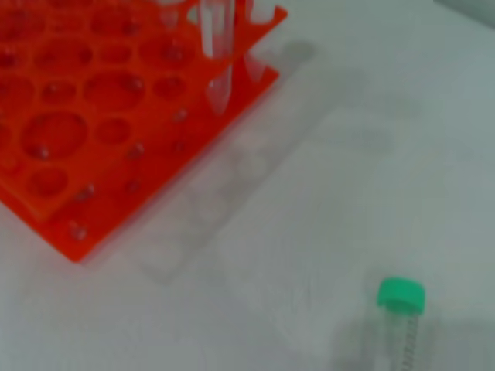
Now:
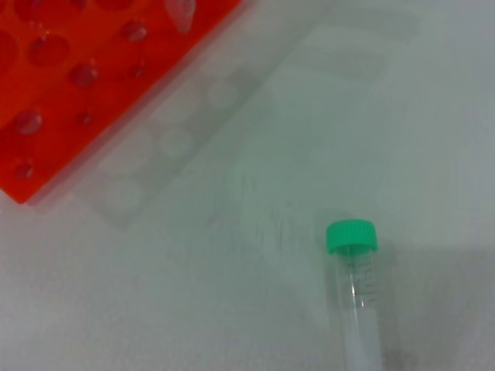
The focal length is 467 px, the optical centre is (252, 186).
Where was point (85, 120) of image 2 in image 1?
[133, 188]
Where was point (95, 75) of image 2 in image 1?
[142, 149]
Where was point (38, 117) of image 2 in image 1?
[91, 185]
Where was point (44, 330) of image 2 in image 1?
out of view
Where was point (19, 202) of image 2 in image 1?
[73, 261]
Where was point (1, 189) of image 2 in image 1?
[58, 249]
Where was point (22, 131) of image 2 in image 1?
[77, 197]
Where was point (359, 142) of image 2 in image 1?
[377, 209]
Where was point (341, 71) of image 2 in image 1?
[358, 146]
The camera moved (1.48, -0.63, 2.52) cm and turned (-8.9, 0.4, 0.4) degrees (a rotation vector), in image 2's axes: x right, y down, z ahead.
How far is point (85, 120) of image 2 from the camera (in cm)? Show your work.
Match in image 1: (133, 188)
Lens distortion: small
Without the rotation = (133, 188) rotated by (8.9, -0.4, -0.4) degrees = (128, 116)
Parallax in x = 128 - 85 = 43 px
Pixels from centre = 128 - 252 = -124 px
Depth = (focal length * move right - pixels from centre * move ahead) / parallax = (467 * 1.48 - (-124) * 2.52) / 43 = (691.16 - (-312.48)) / 43 = 1003.64 / 43 = 23.3 cm
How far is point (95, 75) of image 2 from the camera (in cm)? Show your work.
Match in image 1: (142, 149)
Lens distortion: small
Without the rotation = (142, 149) rotated by (8.9, -0.4, -0.4) degrees = (135, 75)
Parallax in x = 135 - 95 = 40 px
Pixels from centre = 135 - 252 = -117 px
Depth = (focal length * move right - pixels from centre * move ahead) / parallax = (467 * 1.48 - (-117) * 2.52) / 40 = (691.16 - (-294.84)) / 40 = 986 / 40 = 24.6 cm
